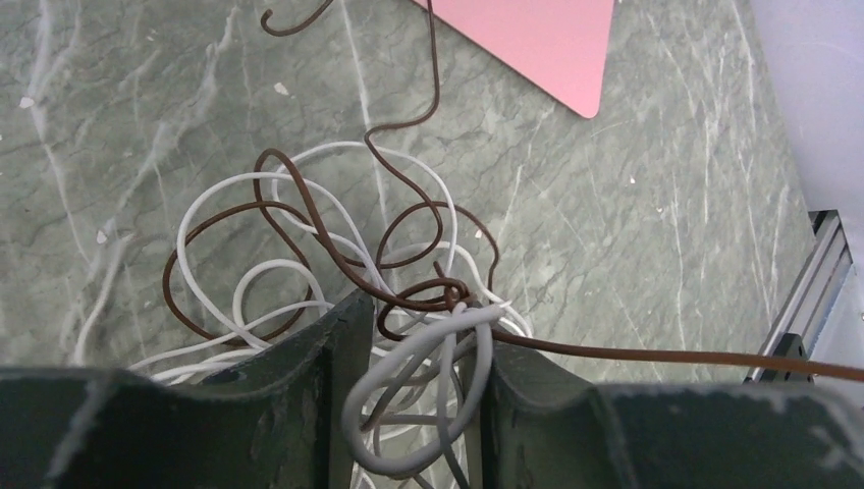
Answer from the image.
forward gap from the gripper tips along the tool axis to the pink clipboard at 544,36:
6 inches
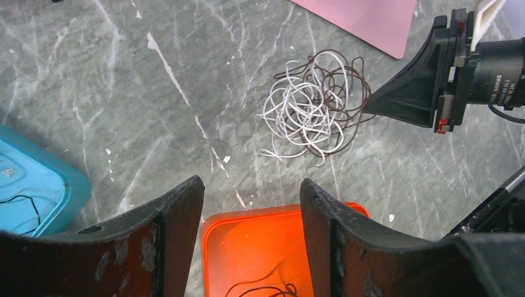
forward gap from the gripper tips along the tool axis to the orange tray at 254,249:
1 inch
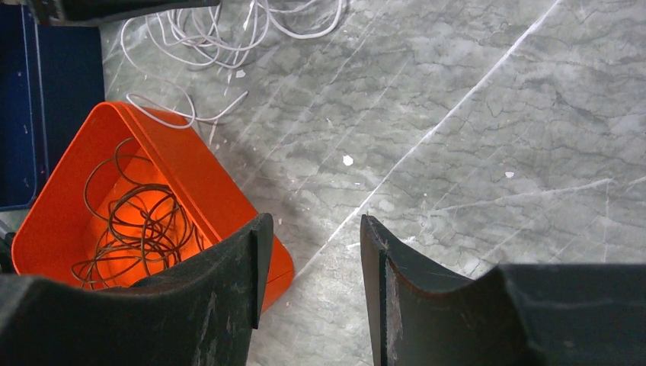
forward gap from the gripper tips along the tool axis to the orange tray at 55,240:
3 inches
